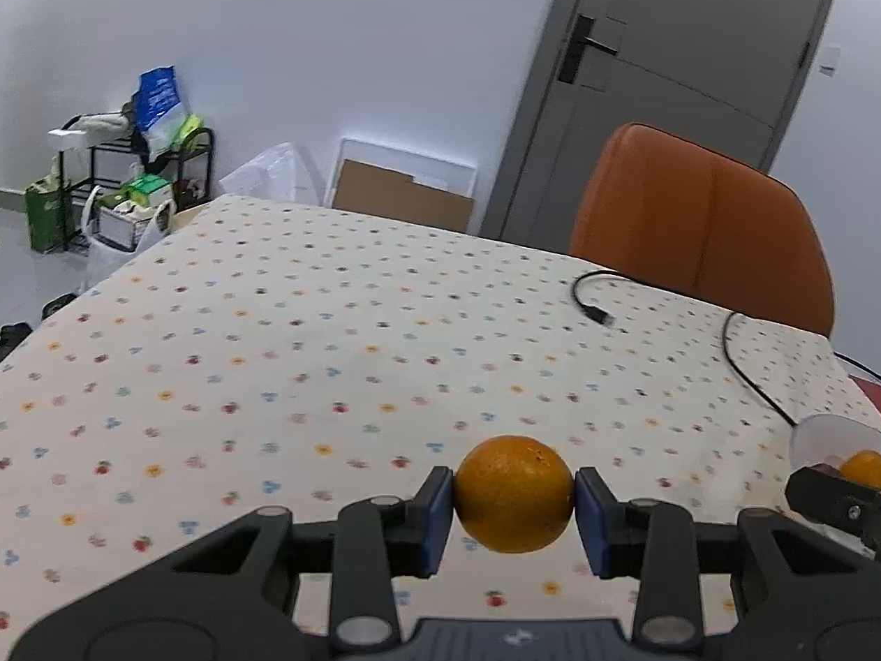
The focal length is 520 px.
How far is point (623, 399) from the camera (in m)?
0.34
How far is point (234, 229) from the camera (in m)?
0.38
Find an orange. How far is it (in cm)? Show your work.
Location: (512, 489)
Endpoints: (513, 435), (513, 553)
Apparent span = 553 − 435 = 118 px
Actual span ≈ 3.3 cm
Distance from the camera = focal length × actual span ÷ apparent span = 520 × 3.3 ÷ 118 = 14.5 cm
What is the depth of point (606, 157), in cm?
57.4
